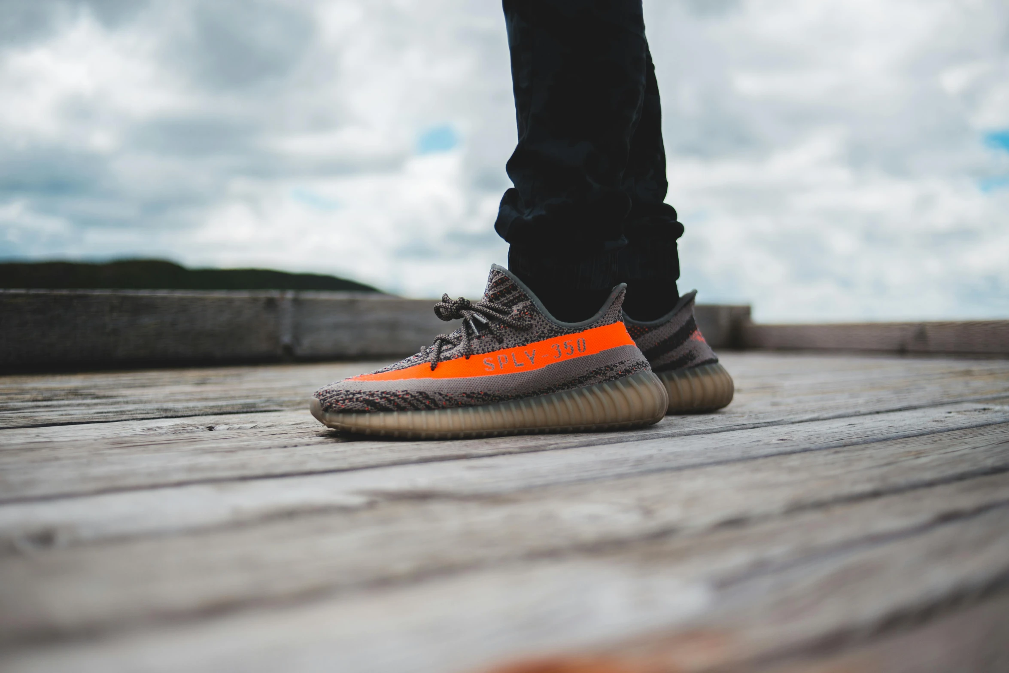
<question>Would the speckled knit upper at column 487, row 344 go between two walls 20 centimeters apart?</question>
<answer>Yes</answer>
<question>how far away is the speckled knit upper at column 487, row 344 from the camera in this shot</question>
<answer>Around 0.703 meters.</answer>
